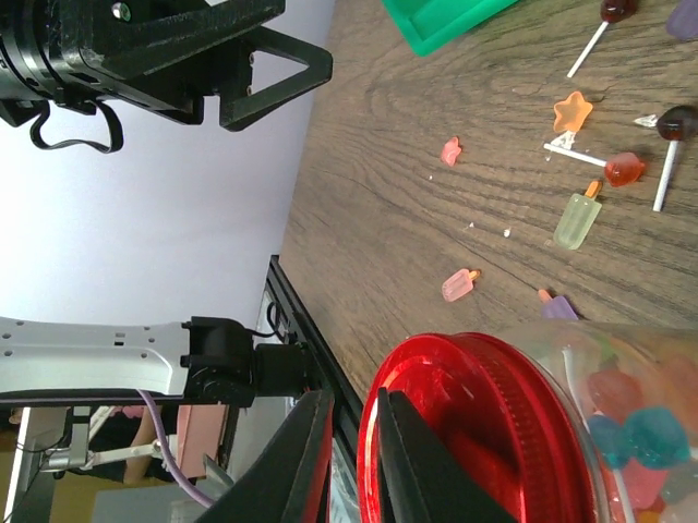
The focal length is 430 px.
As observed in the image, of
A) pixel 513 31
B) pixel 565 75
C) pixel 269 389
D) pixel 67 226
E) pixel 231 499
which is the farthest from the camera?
pixel 67 226

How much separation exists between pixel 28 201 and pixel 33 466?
0.56 metres

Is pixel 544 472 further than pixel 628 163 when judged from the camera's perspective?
No

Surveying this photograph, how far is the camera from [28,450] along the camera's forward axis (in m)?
0.82

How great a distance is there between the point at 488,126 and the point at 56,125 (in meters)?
0.60

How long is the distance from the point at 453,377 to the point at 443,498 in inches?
1.38

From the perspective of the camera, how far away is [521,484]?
0.07m

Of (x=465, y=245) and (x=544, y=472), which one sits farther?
(x=465, y=245)

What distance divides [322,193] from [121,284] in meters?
0.39

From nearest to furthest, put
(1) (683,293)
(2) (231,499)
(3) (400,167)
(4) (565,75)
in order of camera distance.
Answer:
1. (2) (231,499)
2. (1) (683,293)
3. (4) (565,75)
4. (3) (400,167)

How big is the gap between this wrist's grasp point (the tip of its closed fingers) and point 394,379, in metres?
0.02

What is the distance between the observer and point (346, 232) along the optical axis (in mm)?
482

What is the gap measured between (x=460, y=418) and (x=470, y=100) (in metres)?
0.27

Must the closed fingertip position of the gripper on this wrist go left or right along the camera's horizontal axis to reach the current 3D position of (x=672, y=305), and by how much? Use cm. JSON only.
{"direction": "right", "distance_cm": 13.0}

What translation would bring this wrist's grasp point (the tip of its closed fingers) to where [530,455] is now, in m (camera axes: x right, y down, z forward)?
(0.028, -0.003, -0.027)

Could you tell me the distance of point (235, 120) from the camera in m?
0.26

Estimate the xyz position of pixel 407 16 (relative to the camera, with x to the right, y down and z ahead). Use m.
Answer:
(0.044, -0.176, 0.304)

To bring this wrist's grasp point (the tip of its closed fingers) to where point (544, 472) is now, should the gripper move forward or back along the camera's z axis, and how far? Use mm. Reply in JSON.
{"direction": "back", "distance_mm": 28}

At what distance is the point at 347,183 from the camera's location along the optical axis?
495 mm

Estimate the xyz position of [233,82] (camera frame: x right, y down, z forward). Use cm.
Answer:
(-6.9, -11.0, 25.9)

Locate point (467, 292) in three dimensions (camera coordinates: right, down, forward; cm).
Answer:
(8.0, 2.1, 28.3)

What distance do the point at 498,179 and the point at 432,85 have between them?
0.13 m

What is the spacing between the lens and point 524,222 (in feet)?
0.81

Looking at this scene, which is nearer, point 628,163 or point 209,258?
point 628,163

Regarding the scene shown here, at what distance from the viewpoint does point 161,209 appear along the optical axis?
0.69 meters

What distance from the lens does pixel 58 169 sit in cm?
61.4

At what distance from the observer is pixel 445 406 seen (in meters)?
0.09
